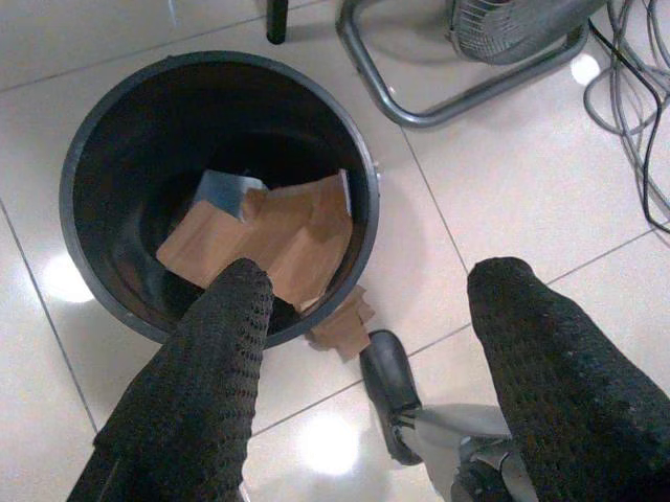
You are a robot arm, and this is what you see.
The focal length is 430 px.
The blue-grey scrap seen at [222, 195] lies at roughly 546 millimetres from the camera.
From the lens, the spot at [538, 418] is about 69 millimetres away.
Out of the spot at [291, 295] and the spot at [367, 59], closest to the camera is the spot at [291, 295].
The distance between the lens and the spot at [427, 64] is 685 millimetres.
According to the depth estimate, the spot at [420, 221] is 660 millimetres from the camera.
